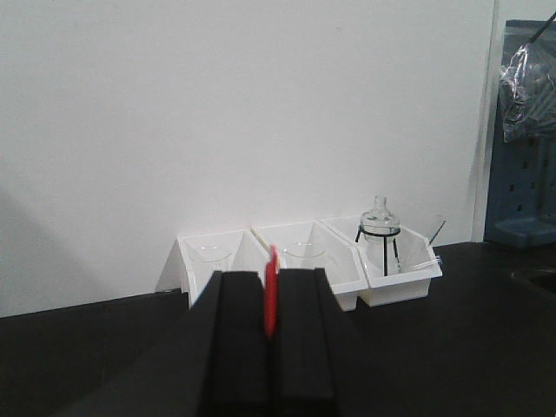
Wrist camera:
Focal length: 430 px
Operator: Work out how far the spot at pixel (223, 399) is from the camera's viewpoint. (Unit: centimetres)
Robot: 8 cm, roughly.
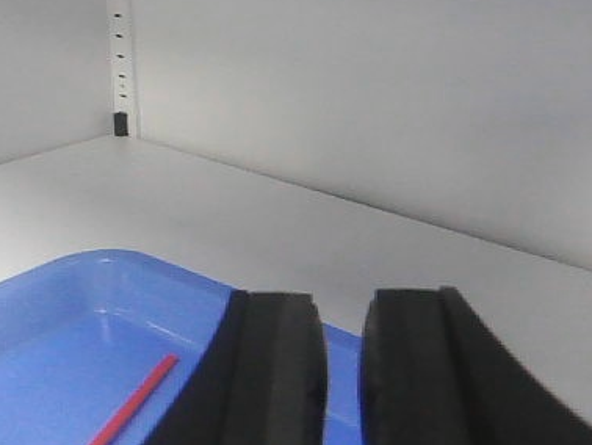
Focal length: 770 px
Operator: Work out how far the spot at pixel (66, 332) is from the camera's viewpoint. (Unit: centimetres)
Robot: 44 cm, roughly.
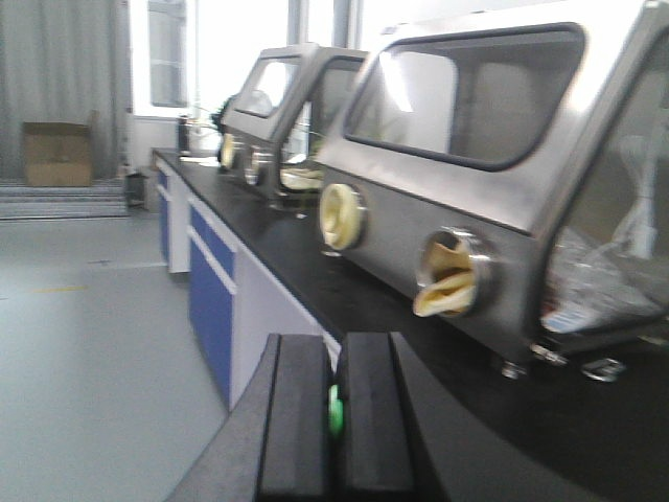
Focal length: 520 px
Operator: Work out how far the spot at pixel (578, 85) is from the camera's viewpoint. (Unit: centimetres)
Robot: 74 cm, roughly.
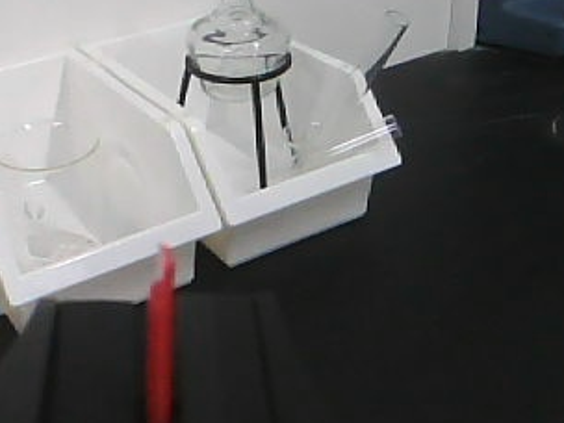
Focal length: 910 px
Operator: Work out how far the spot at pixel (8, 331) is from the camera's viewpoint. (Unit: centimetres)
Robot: 60 cm, roughly.
